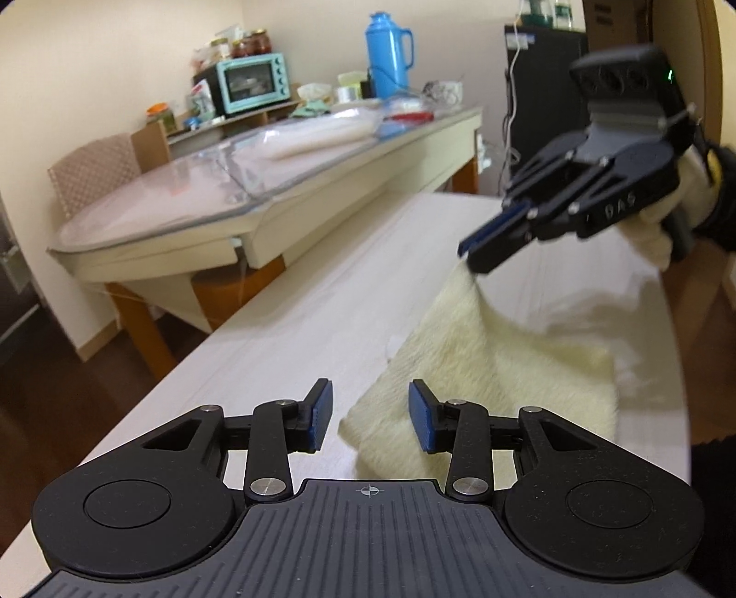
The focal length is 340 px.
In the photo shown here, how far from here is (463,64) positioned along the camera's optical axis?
1.086m

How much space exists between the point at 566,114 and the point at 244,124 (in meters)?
1.478

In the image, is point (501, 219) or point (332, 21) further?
point (332, 21)

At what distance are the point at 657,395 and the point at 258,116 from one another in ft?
6.038

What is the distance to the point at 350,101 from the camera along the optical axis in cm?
93.8

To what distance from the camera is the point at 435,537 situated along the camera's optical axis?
0.138 ft

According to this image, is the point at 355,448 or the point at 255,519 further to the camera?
the point at 355,448

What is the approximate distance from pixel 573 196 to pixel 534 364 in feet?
0.343

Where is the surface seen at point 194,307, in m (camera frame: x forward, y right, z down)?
(0.373, -0.207, 0.005)

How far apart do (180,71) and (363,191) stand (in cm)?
167.0

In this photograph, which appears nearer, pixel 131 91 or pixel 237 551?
pixel 237 551

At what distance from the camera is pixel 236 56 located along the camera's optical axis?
4.362ft

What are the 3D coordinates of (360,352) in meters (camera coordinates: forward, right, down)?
(0.253, -0.006, 0.036)

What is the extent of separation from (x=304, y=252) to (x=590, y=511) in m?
0.380

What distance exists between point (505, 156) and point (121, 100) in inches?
67.07

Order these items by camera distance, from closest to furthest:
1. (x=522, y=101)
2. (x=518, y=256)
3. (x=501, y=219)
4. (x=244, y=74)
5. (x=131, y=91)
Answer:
(x=501, y=219) → (x=518, y=256) → (x=522, y=101) → (x=131, y=91) → (x=244, y=74)

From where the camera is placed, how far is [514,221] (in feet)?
0.582

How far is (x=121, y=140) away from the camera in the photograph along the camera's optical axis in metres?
1.111

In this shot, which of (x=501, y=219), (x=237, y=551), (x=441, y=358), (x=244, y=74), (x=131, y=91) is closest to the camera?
(x=237, y=551)

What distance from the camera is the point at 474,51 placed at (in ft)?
3.394

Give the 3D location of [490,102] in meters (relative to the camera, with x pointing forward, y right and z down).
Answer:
(1.081, 0.460, -0.758)

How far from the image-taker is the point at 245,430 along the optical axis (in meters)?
0.098

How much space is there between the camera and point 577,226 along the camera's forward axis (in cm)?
14.7
